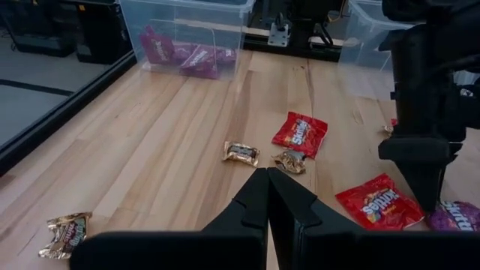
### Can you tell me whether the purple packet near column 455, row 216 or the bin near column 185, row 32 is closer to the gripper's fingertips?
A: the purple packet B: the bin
A

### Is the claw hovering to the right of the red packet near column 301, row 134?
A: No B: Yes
A

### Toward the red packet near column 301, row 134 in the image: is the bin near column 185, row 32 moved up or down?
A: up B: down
B

